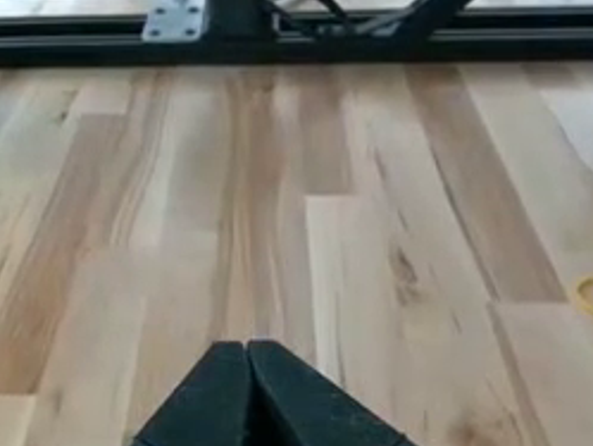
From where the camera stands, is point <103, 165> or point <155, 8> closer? point <103, 165>
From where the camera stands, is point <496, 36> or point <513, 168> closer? point <513, 168>
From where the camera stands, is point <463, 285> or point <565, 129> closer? point <463, 285>
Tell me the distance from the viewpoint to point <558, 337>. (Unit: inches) 15.7 inches
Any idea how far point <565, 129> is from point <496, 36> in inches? 5.1 inches
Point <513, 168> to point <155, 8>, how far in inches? 14.1 inches
